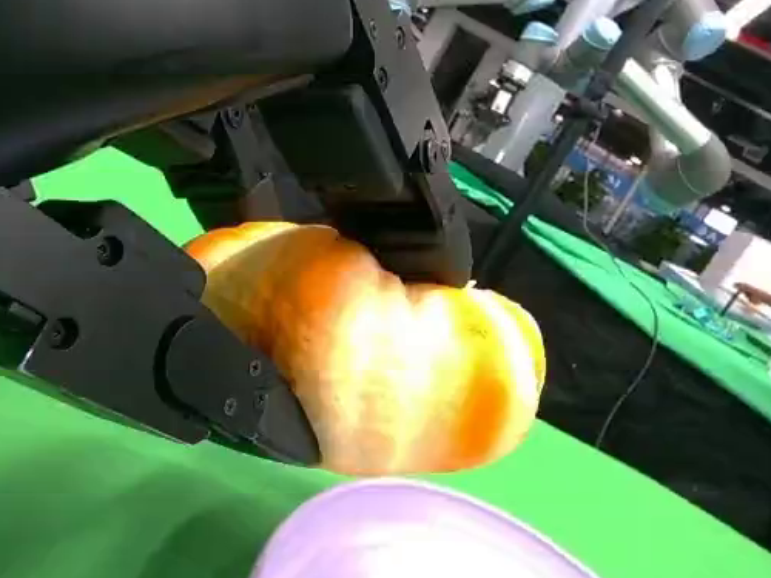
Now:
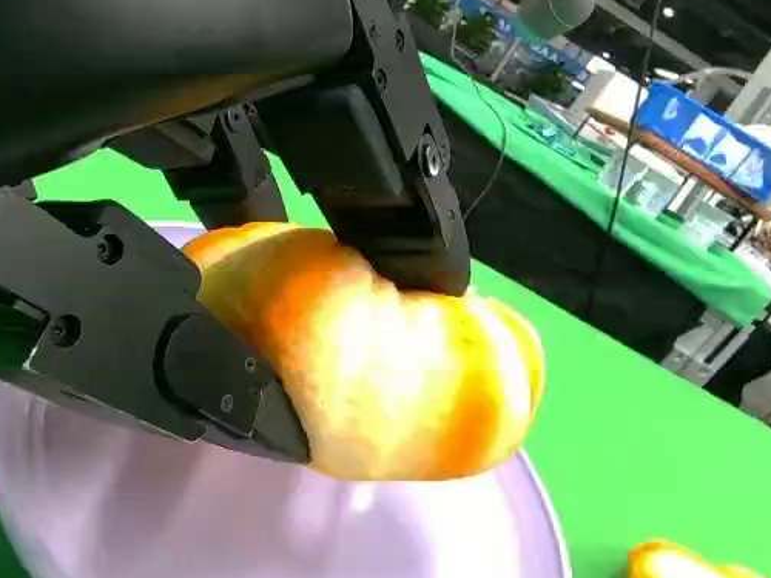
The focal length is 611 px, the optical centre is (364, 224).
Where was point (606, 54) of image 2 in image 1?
[726, 207]
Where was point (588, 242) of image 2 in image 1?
[765, 448]
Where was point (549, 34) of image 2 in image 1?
[681, 202]
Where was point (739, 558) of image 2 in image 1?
out of view
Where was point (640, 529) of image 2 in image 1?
out of view
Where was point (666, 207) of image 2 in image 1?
out of view
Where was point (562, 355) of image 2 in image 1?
out of view
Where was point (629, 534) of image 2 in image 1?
out of view
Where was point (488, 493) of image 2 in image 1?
out of view
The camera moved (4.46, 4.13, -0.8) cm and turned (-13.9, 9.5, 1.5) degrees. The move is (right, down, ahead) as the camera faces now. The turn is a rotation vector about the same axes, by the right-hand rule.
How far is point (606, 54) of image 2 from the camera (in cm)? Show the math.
Match in image 1: (726, 207)
Lens distortion: small
Without the rotation = (726, 207) rotated by (13.9, -9.5, -1.5) degrees = (608, 54)
Parallax in x = 608 − 606 = 2 px, too small to triangulate
Estimated depth ≈ 549.9 cm
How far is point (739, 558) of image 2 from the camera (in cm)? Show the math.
Match in image 1: out of view, so can't triangulate
Estimated depth ≈ 30.7 cm
